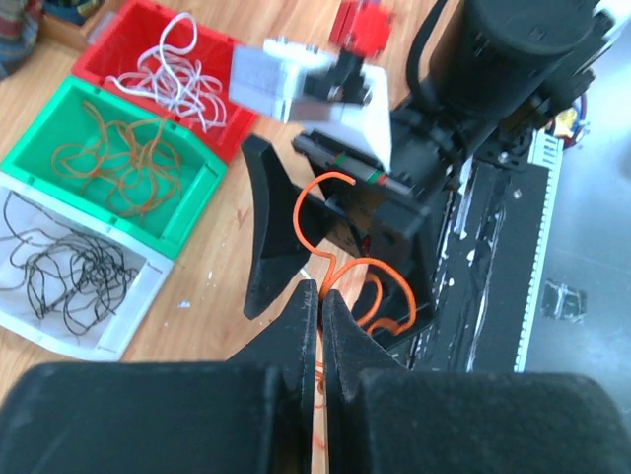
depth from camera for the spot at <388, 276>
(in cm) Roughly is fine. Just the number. 20
